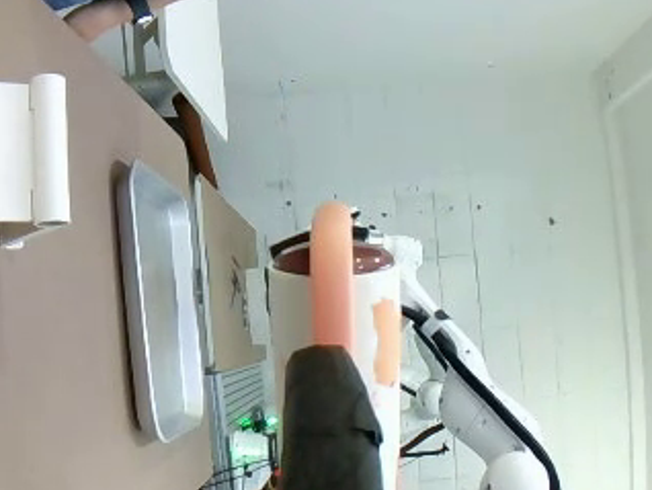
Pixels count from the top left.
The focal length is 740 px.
### Can you tell how far the spot at pixel 144,70 is from the camera in meters? Answer in JSON.
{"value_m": 1.56}

### i need the depth for the spot at pixel 232,304
(in meters) Answer in JSON.
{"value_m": 2.63}

### Distance between the spot at pixel 140,74 and the spot at pixel 74,415 please
(in meters) Answer in JSON.
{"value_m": 1.04}

